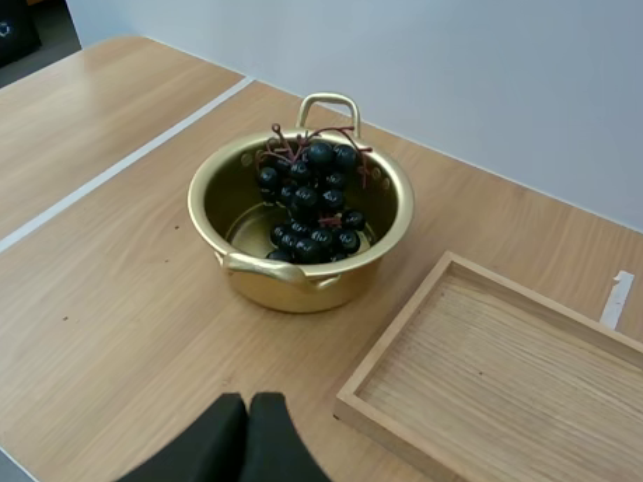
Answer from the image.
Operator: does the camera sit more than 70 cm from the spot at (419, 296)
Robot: nope
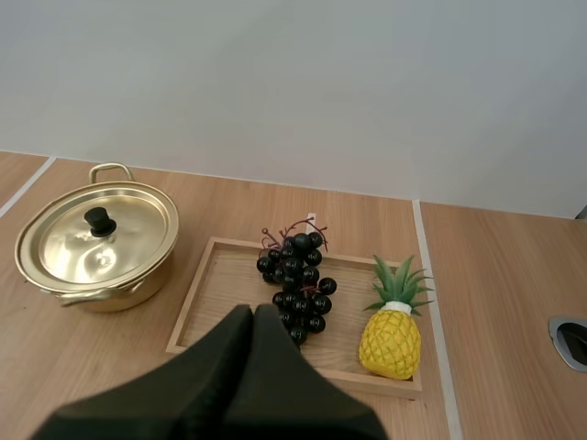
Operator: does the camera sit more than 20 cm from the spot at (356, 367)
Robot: yep
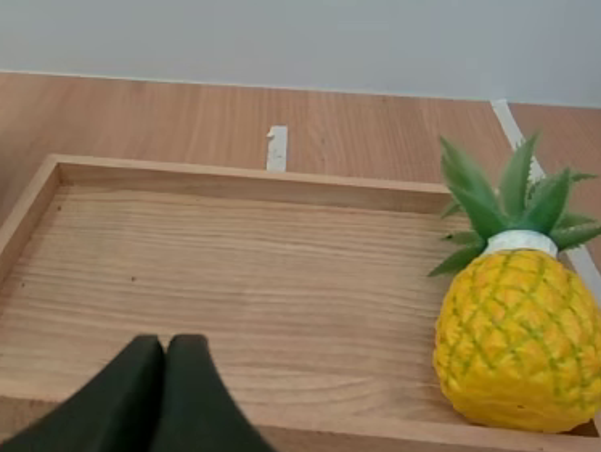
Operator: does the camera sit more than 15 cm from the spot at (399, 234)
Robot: yep
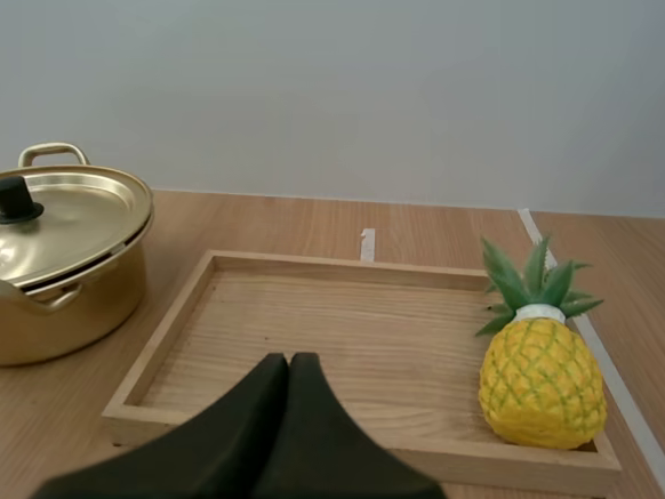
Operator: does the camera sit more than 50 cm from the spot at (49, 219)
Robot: nope
